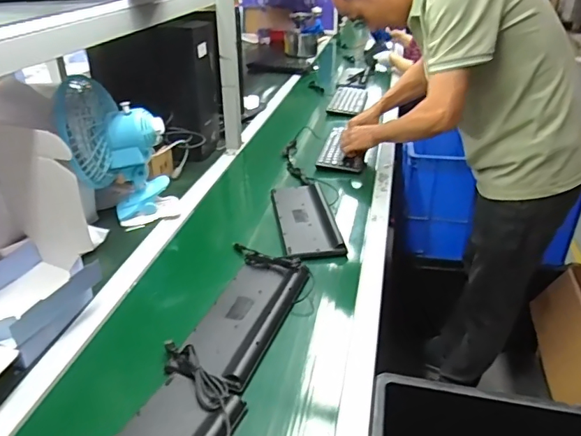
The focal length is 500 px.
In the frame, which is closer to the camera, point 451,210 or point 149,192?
point 149,192

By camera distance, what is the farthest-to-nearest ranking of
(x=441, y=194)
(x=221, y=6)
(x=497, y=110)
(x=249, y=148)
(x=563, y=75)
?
1. (x=249, y=148)
2. (x=441, y=194)
3. (x=221, y=6)
4. (x=497, y=110)
5. (x=563, y=75)

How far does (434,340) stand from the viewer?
5.385 feet

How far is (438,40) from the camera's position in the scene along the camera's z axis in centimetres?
98.4

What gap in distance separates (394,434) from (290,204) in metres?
0.51

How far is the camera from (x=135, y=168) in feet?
3.43

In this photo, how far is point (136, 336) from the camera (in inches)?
39.59

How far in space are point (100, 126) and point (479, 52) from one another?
0.75 metres

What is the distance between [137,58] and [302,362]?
35.90 inches

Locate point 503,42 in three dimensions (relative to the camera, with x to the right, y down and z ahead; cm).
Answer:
(44.1, -36.2, 102.7)

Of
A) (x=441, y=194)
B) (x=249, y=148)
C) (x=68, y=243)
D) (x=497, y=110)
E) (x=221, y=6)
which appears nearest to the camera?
(x=68, y=243)

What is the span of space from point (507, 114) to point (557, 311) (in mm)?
724

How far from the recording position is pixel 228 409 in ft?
2.08

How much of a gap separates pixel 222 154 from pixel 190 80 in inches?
8.96

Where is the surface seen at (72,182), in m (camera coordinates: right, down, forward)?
(-0.324, -0.052, 0.736)

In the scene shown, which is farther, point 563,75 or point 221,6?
point 221,6

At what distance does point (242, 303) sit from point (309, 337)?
13.1cm

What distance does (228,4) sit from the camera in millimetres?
1242

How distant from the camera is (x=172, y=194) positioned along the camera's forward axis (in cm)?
118.5

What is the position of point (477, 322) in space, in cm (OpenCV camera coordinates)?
(52.5, 29.2, 139.1)

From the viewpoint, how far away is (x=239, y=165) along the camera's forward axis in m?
1.55

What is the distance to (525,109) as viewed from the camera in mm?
1060
